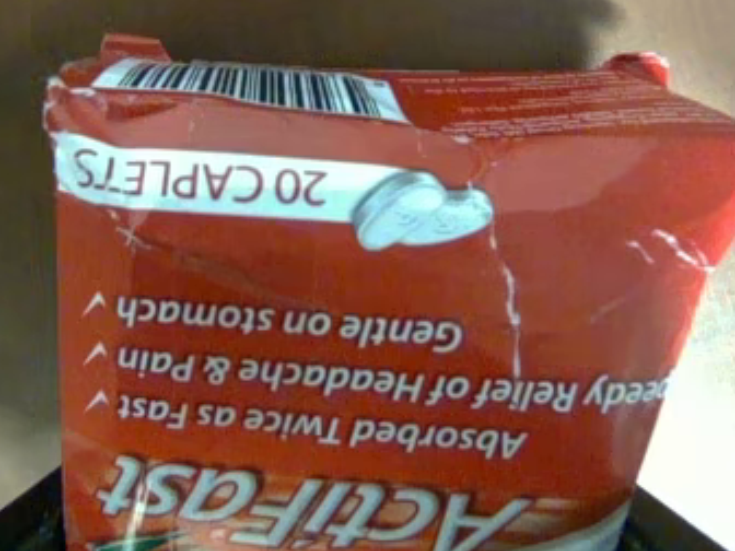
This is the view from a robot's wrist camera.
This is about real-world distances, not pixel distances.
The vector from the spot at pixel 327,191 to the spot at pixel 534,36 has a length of five centimetres.
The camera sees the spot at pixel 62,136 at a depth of six centimetres.
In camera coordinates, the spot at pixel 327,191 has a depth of six centimetres.
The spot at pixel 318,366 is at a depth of six centimetres.
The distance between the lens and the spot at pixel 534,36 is ten centimetres.
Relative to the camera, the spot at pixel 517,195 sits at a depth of six centimetres.
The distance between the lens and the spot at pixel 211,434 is seven centimetres.
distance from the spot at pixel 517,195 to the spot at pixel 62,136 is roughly four centimetres
